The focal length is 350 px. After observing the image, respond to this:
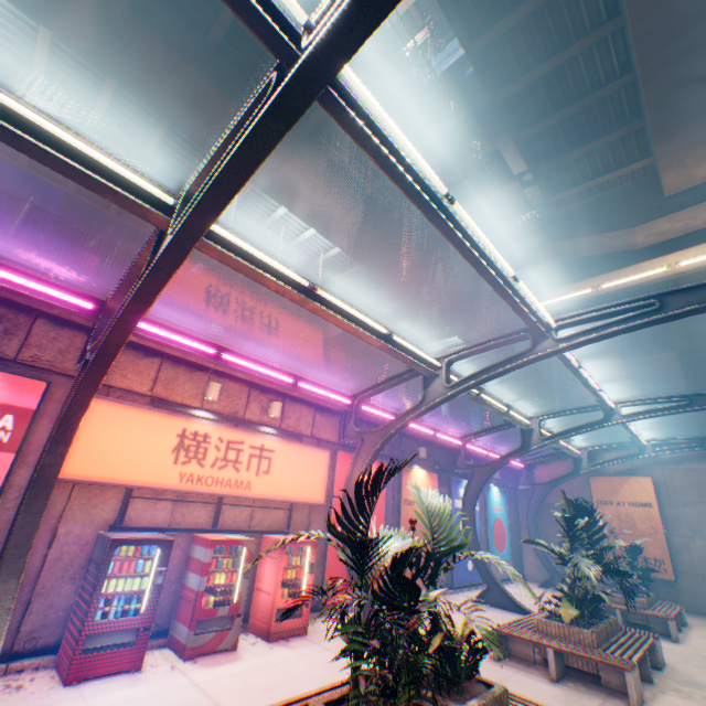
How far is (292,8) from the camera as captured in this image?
10.3 ft

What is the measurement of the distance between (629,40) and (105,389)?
49.4 ft

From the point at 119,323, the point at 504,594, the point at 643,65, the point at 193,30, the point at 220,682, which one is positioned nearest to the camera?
the point at 119,323

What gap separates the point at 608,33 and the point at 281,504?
51.3 ft

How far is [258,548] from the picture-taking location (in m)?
9.17

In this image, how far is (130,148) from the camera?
45.2ft

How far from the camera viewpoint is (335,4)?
3.15 meters

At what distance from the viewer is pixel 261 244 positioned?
1750 centimetres

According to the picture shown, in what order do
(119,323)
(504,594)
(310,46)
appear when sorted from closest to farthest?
(310,46), (119,323), (504,594)

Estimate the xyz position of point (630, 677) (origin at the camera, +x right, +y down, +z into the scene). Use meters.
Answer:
(5.11, 5.98, 6.50)

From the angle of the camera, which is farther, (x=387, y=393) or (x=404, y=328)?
(x=404, y=328)

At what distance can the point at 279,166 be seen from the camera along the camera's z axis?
12.7 m

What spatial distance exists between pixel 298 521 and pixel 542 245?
47.2ft

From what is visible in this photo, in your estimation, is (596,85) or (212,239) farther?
(596,85)

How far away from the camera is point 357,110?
405cm

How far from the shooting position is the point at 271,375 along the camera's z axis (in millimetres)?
9461

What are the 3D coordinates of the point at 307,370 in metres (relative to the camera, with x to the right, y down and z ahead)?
(-1.52, 0.57, 11.71)

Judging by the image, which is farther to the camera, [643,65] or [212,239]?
[643,65]

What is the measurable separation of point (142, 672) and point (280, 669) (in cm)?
236

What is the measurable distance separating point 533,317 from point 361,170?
10199mm

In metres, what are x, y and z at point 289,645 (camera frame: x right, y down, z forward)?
(-1.39, 6.40, 7.71)

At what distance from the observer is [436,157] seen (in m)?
13.5

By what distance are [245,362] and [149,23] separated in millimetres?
9378
